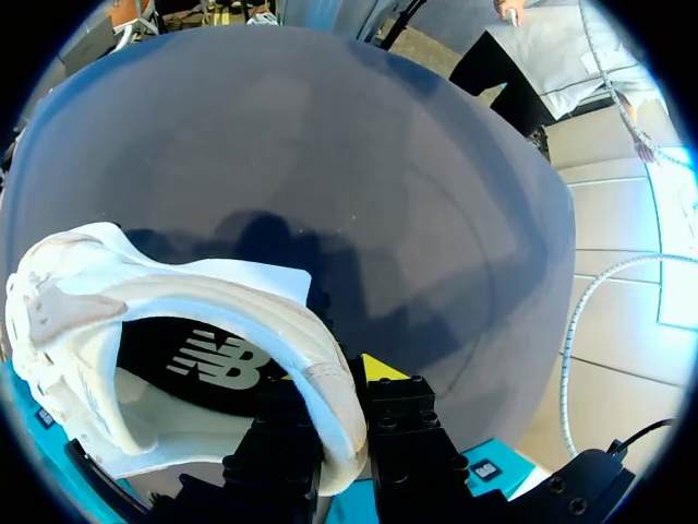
Estimate how far from the lens the surface at (256,332) is.
Options: 39 millimeters | 76 millimeters
76 millimeters
Estimate how far from the lens the surface at (172,260) is.
Options: 172 millimeters | 95 millimeters
172 millimeters
Estimate how far from the lens the surface at (449,284) is.
Options: 255 millimeters | 545 millimeters
255 millimeters
Estimate how far from the lens the surface at (469,257) is.
Options: 589 millimeters | 176 millimeters | 394 millimeters | 264 millimeters
264 millimeters
